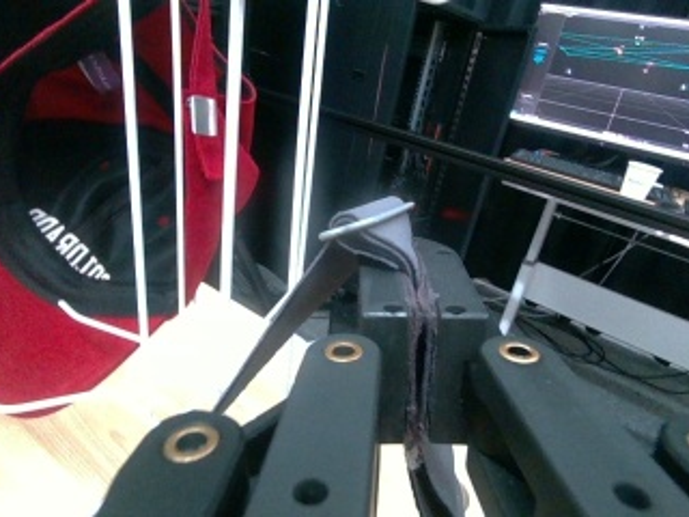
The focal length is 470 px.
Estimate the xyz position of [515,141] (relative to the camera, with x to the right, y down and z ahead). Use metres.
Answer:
(0.556, -0.381, 1.500)

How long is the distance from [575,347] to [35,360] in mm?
1938

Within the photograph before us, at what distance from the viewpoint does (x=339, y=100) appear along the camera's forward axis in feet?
5.228

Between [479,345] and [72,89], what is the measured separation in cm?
33.2

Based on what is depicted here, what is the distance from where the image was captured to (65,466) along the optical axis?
1.345 feet

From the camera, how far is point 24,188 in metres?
0.329

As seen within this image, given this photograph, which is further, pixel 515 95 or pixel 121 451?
pixel 515 95

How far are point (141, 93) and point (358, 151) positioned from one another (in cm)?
134.4

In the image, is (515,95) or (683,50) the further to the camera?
(515,95)

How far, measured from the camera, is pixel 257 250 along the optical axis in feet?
6.113

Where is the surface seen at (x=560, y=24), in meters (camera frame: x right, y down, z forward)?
(0.635, -0.685, 1.345)

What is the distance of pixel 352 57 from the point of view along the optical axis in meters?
1.526

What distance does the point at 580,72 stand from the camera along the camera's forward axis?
4.422ft

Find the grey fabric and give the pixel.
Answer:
(416, 324)

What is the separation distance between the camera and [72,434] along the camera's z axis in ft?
1.445

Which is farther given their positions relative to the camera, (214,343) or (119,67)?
(214,343)

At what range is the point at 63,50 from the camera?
0.879ft

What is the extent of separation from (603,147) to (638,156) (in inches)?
3.78
